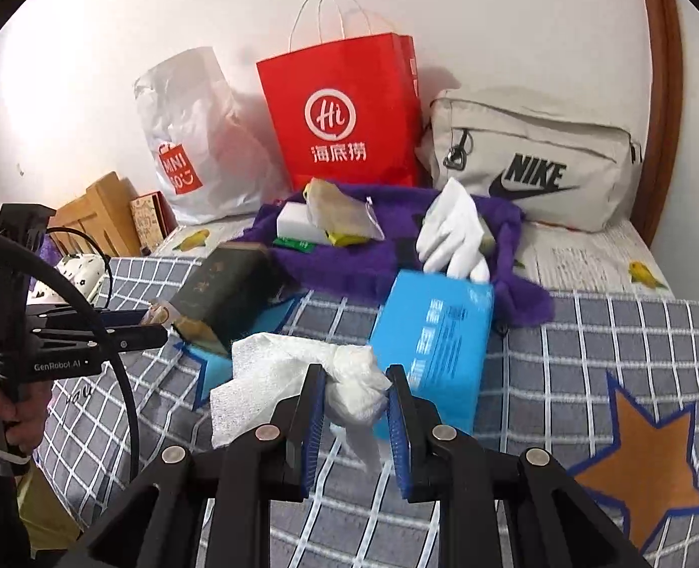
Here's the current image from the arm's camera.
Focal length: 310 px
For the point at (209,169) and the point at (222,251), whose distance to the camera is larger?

The point at (209,169)

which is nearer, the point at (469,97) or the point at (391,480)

The point at (391,480)

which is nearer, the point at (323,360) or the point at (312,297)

The point at (323,360)

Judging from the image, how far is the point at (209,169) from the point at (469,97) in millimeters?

425 mm

